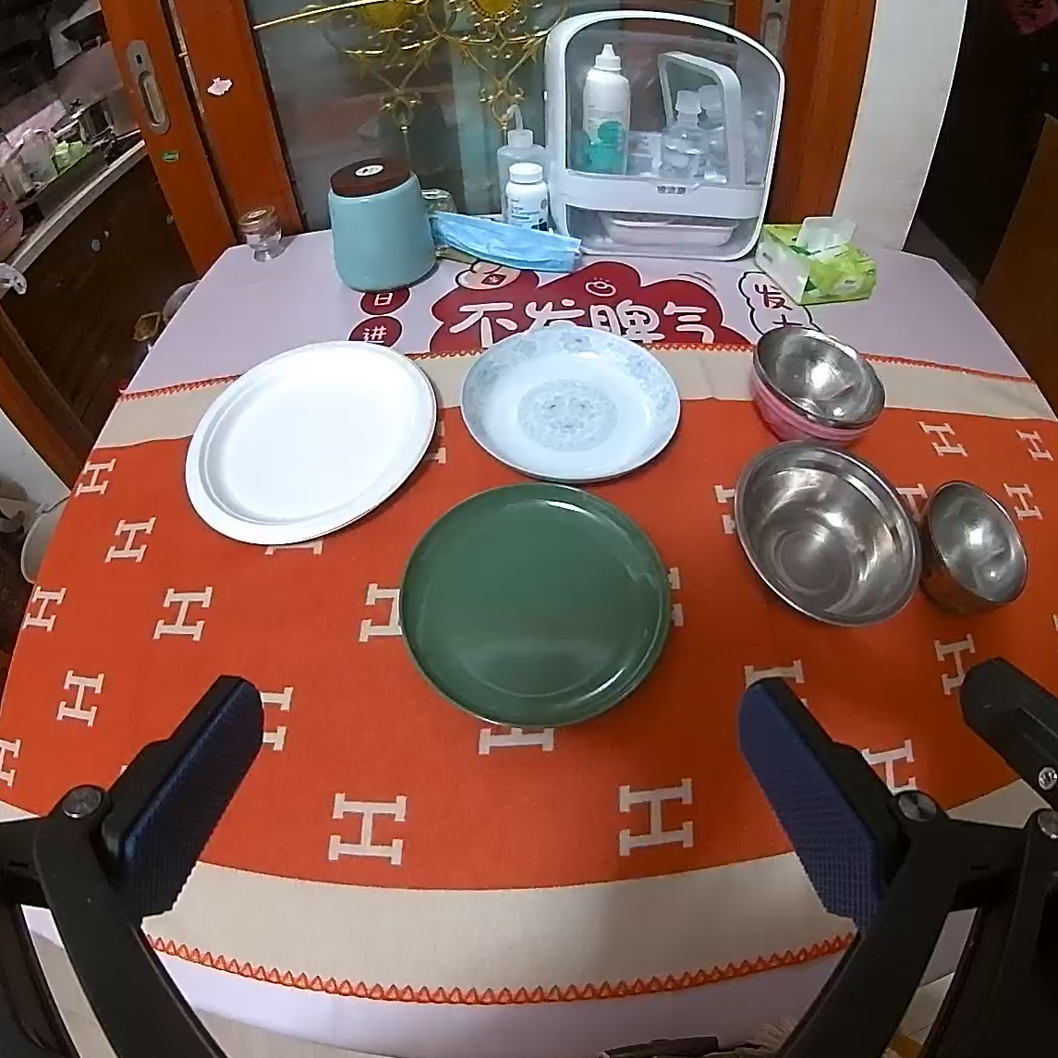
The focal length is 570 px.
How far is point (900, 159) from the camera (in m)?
0.543
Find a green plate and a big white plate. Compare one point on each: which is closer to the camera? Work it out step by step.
Green plate: pixel (536, 601), depth ~ 37.9 cm
Big white plate: pixel (321, 431), depth ~ 48.2 cm
Comparison: 37.9 < 48.2
Answer: green plate
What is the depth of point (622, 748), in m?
0.324
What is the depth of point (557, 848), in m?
0.293
